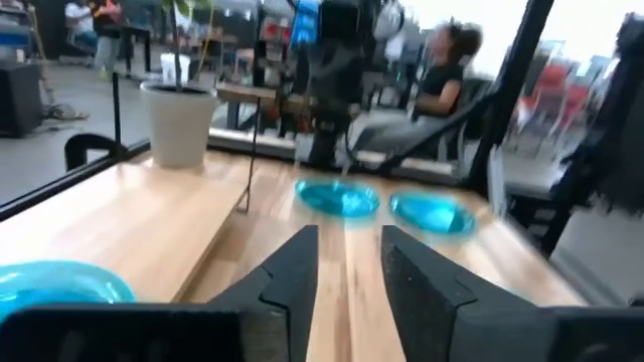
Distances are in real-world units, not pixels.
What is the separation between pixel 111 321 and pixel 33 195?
52.9 centimetres

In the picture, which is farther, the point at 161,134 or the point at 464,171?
the point at 464,171

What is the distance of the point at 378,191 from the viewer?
66.6 centimetres

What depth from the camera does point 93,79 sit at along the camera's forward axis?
5181 millimetres

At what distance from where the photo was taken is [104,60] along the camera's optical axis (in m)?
4.883

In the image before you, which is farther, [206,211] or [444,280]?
[206,211]

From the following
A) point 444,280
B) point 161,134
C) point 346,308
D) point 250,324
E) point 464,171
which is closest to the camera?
point 250,324

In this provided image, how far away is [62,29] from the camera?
449.1cm

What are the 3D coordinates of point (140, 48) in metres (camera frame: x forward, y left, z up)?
(5.052, 2.875, 2.121)

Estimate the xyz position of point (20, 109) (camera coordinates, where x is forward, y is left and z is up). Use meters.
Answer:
(2.813, 2.646, 0.656)

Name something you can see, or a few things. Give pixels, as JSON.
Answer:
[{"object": "person", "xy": [449, 60]}]

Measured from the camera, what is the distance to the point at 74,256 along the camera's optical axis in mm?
295

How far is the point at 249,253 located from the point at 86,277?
0.178 meters

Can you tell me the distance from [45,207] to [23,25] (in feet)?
16.908

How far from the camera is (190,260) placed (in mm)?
314

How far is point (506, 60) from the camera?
651 mm

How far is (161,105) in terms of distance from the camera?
55.6 centimetres

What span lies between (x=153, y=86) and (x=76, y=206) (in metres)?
0.307
